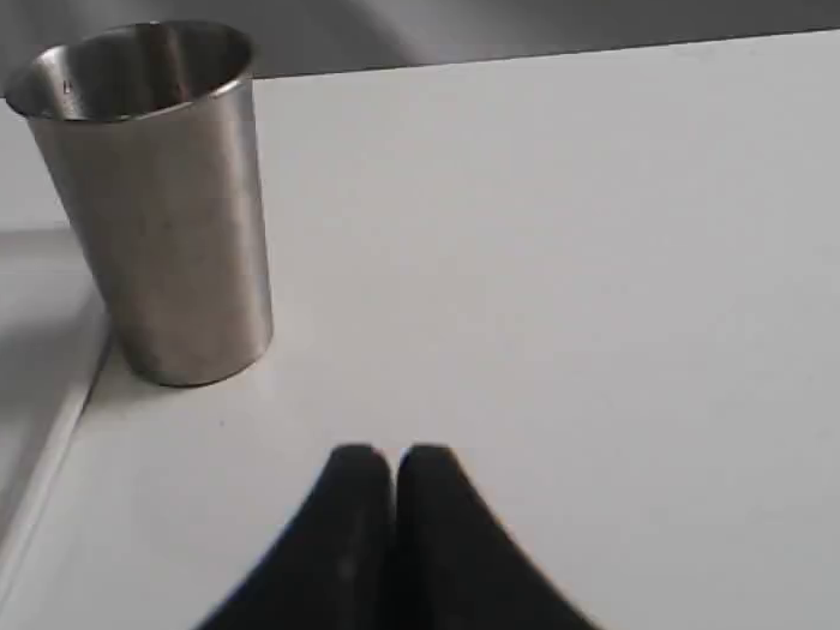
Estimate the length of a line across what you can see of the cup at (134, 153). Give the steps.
True size ≈ 13.8 cm
Edges: (126, 27), (150, 380)
Apparent size = √((150 − 126)² + (380 − 27)²) = 354 px
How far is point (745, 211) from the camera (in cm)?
49.3
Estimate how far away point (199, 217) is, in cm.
37.9
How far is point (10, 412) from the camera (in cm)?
41.7
